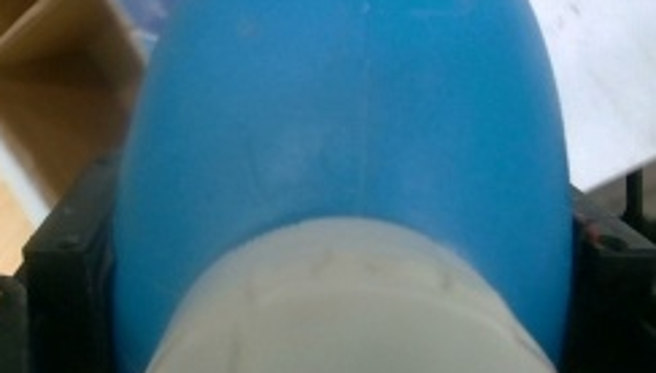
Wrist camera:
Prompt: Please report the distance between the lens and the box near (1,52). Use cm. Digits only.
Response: 30.2

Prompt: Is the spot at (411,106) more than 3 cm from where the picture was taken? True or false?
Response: True.

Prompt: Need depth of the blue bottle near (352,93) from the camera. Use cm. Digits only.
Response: 7.2

